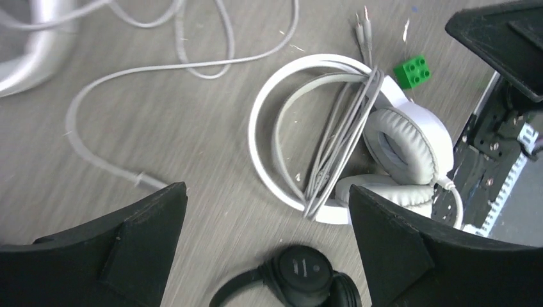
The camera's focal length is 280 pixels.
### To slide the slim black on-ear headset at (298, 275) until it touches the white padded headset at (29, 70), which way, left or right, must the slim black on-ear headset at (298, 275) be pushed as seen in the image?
left

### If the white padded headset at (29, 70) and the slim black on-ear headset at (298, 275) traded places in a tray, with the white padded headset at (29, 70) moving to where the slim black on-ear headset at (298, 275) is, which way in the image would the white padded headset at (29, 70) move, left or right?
right

